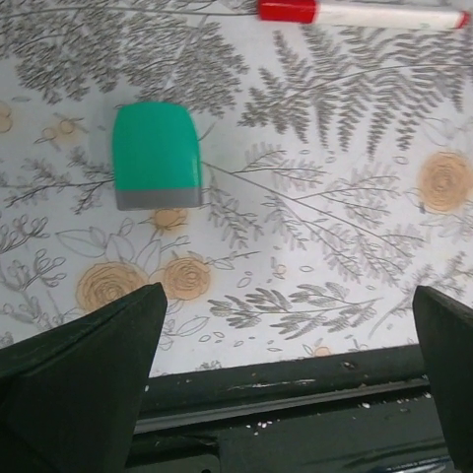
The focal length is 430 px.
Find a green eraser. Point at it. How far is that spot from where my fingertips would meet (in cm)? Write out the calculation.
Where the fingertips would meet: at (287, 294), depth ≈ 14.9 cm
Green eraser: at (157, 158), depth ≈ 20.9 cm
Ahead = object depth − fingertip depth = 20.9 − 14.9 = 6.0 cm
Right of the fingertips ≈ -6.5 cm
Down from the fingertips ≈ -6.0 cm
Total distance = √(ahead² + right² + down²) = √(6.0² + (-6.5)² + (-6.0)²) = 10.7 cm
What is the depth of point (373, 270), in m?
0.278
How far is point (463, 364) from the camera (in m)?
0.106
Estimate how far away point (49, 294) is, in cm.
23.1
